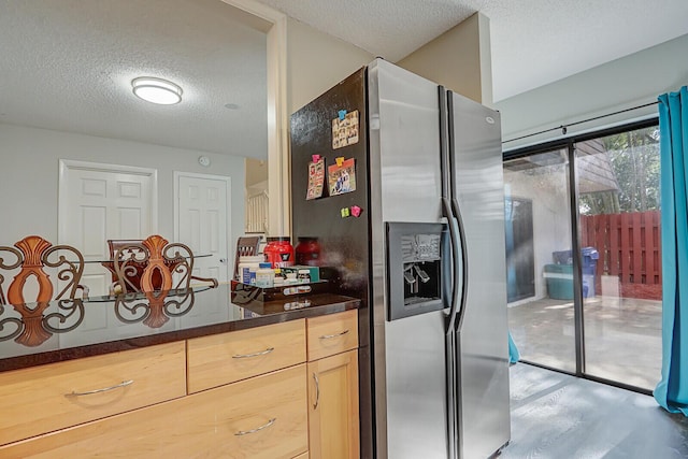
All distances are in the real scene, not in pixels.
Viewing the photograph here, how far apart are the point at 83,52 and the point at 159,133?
1.98 m

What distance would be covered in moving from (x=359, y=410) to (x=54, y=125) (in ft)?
15.4

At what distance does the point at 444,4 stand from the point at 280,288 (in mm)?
1953

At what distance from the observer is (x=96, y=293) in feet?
14.3

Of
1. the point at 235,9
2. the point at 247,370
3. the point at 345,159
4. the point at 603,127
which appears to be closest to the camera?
the point at 247,370

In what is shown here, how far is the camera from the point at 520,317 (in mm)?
3521

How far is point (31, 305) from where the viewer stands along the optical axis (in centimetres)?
146

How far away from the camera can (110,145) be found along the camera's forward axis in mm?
4469

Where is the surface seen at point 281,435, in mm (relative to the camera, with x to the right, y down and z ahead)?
(-225, 739, 1219)

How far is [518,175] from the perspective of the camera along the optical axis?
3.49m

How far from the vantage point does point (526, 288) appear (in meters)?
3.48

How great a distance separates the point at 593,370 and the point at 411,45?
3051mm

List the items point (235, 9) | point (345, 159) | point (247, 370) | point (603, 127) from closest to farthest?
point (247, 370) → point (345, 159) → point (235, 9) → point (603, 127)

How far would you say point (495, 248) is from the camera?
6.14 ft

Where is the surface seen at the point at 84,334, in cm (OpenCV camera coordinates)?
(-73, 30, 96)

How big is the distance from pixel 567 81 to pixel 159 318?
3.52 metres

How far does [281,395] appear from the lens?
122 cm

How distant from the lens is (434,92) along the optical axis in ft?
5.30

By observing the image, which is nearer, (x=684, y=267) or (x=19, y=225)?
(x=684, y=267)

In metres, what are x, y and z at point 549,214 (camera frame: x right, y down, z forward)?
(1.96, -0.14, 3.25)

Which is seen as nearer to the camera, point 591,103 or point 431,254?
point 431,254

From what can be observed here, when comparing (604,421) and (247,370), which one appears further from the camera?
(604,421)

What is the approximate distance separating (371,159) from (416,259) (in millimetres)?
473
